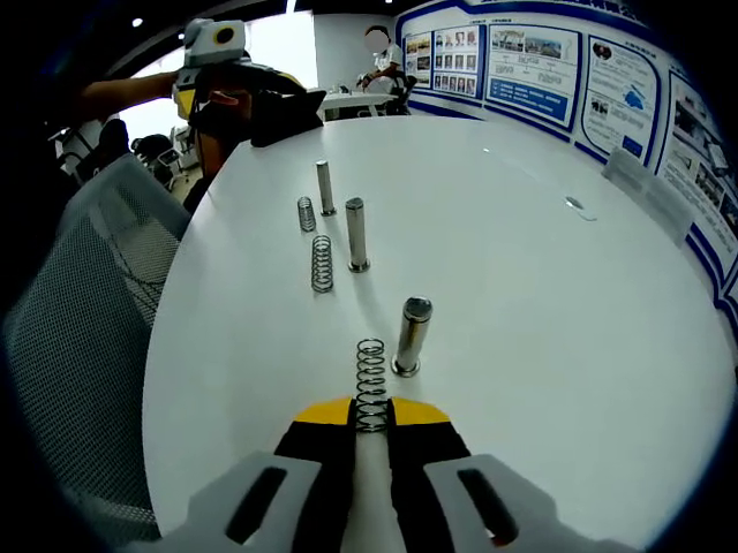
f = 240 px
1. Is the spot at pixel x=521, y=242 nearer to the point the photo was taken from than the spot at pixel x=276, y=385? Write 1 for yes and 0 for no.
0
2. Which of the spot at pixel x=503, y=269 and the spot at pixel x=424, y=128 is at the greater distance from the camera?
the spot at pixel x=424, y=128
3. Range to the spot at pixel x=228, y=158?
about 48.2 cm
4. Please report the distance between the lens and the spot at pixel x=226, y=442.
about 9.8 cm
5. Range to the spot at pixel x=449, y=381?
about 12.7 cm
6. Now find how far the spot at pixel x=521, y=242 is from the spot at pixel x=449, y=381.
about 17.1 cm
7. Find the real distance, not the image one, between the spot at pixel x=226, y=442 and the spot at pixel x=228, y=158.
about 63.5 cm
